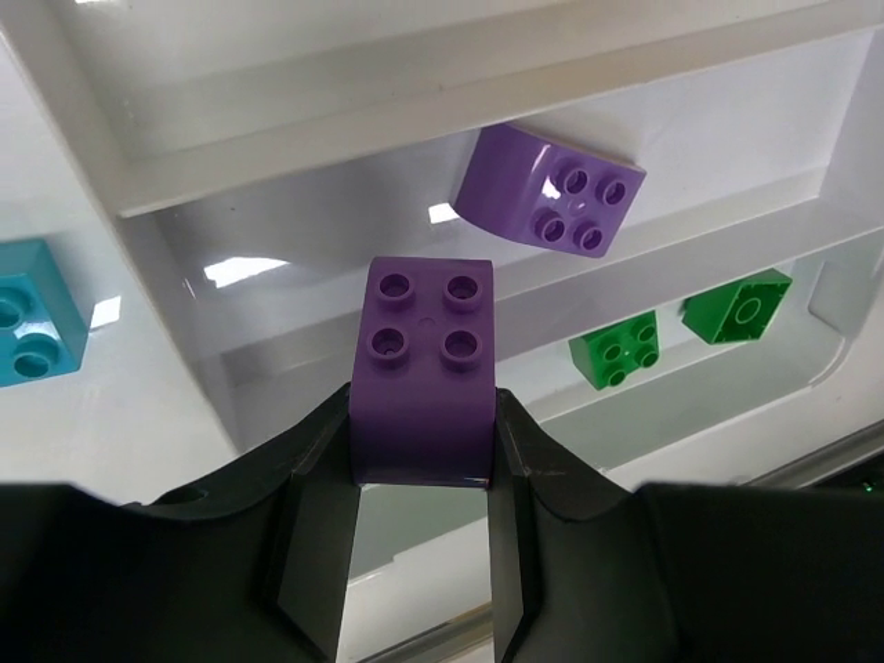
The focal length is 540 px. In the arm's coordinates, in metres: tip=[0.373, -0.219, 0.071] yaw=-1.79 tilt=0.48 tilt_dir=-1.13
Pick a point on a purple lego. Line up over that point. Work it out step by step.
Purple lego: at (421, 390)
Spot straight below the gripper: (420, 397)
Gap right in the image ~ -0.007 m
Gap up in the image ~ 0.022 m
Image right, in the arm's axes = (cos(yaw), sin(yaw)) = (cos(-1.79), sin(-1.79)) = (-0.217, -0.976)
Image up, in the arm's axes = (-sin(yaw), cos(yaw)) = (0.976, -0.217)
Move = gap right * image right + gap up * image up = -0.007 * (-0.217, -0.976) + 0.022 * (0.976, -0.217) = (0.023, 0.002) m
New position = tip + move = (0.373, -0.219) + (0.023, 0.002) = (0.396, -0.217) m
Length of the move = sqrt(0.023**2 + 0.002**2) = 0.023 m
Already lined up (within 0.02 m)? 0.023 >= 0.02, so no
